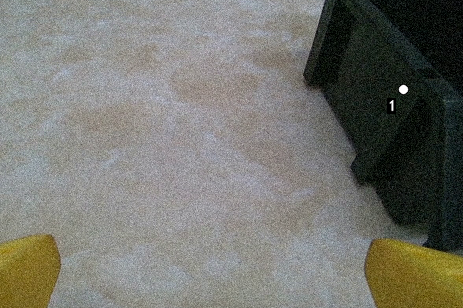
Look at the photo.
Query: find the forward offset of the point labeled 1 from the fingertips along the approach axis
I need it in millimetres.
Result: 61 mm
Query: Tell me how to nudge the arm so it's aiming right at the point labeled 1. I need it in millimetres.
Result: right 83 mm; up 33 mm
